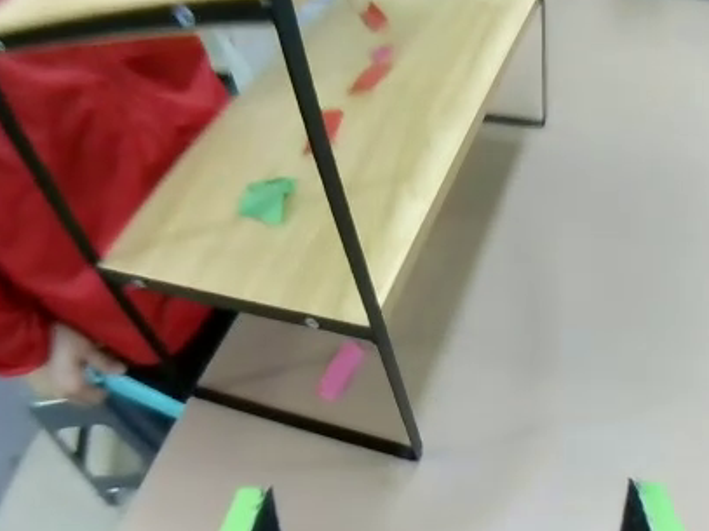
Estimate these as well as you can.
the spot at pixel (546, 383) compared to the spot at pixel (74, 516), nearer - The spot at pixel (546, 383).
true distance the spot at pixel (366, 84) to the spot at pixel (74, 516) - 145.2 cm.
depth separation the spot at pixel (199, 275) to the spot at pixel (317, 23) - 19.2 cm.
